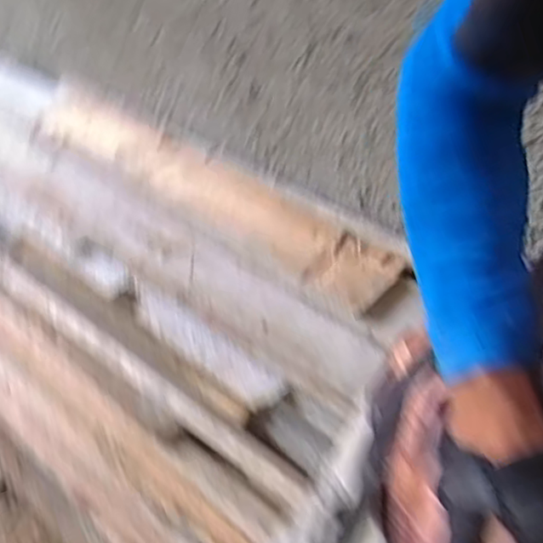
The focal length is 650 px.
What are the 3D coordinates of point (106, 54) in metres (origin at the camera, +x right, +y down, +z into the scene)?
(-0.419, -0.551, 1.606)

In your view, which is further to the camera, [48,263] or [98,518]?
[48,263]

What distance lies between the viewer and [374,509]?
1.751 feet

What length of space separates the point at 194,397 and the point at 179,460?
0.122m

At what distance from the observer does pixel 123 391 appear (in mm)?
1314

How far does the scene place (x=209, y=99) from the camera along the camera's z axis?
144.6cm

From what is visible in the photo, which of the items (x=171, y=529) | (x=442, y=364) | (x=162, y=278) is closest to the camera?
(x=442, y=364)

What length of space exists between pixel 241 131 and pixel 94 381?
0.627 m

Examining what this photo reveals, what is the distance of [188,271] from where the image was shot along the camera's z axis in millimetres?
1341

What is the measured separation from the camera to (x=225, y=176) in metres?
1.435

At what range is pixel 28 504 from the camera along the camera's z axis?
1357 mm

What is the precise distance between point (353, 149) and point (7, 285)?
843mm

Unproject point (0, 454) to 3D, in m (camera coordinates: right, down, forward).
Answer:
(-0.599, 0.402, 1.421)

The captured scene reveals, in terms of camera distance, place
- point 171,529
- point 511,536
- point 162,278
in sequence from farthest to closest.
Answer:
point 162,278
point 171,529
point 511,536

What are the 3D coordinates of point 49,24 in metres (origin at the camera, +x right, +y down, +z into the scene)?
(-0.590, -0.659, 1.666)

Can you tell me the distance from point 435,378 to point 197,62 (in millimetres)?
1124

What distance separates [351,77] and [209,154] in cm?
41.0

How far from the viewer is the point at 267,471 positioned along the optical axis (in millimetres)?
1170

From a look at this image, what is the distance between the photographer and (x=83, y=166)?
153.5 cm

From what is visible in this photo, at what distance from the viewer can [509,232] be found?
0.388m

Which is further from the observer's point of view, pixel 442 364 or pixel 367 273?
pixel 367 273

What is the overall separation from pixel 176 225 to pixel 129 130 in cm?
34.5
